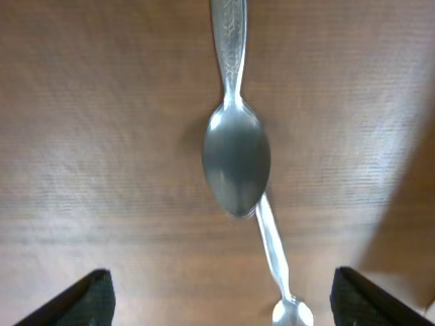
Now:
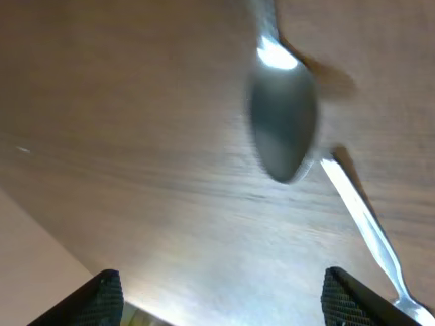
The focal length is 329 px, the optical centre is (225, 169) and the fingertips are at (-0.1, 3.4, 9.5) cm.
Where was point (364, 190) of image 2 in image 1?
[276, 214]
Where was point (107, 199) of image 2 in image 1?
out of view
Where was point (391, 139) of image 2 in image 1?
[304, 173]
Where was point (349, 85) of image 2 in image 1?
[287, 136]
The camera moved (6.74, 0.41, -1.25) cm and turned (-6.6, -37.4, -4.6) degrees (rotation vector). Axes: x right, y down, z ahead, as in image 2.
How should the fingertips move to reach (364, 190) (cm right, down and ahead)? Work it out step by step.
In image 1: (276, 214)
Lens distortion: small
With the camera's turn undone = (276, 214) rotated by (6.6, 37.4, 4.6) degrees = (560, 202)
Shift in x = 560 - 364 = 196 px
Pixels from centre = 560 - 225 = 335 px
Depth = (focal length * move right - pixels from centre * move ahead) / shift = (329 * 6.74 - 335 * (-1.25)) / 196 = (2217.46 - (-418.75)) / 196 = 2636.21 / 196 = 13.5 cm
Right of the camera = (x - centre x) * depth / focal length = (364 - 225) * 13.5 / 329 = 5.7 cm
Down from the camera = (y - centre y) * depth / focal length = (190 - 169) * 13.5 / 329 = 0.9 cm
Offset = (right, down, depth) - fingertips = (5.7, 0.9, 13.5) - (-0.1, 3.4, 9.5) = (5.8, -2.5, 4.0) cm
Is that point where the fingertips would close? no
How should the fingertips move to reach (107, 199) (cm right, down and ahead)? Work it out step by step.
In image 1: out of view, so can't triangulate
Depth ≈ 30.3 cm
Right of the camera = (x - centre x) * depth / focal length = (107 - 225) * 30.3 / 329 = -10.9 cm
Down from the camera = (y - centre y) * depth / focal length = (199 - 169) * 30.3 / 329 = 2.8 cm
Offset = (right, down, depth) - fingertips = (-10.9, 2.8, 30.3) - (-0.1, 3.4, 9.5) = (-10.8, -0.6, 20.8) cm
Is that point where the fingertips would close? no
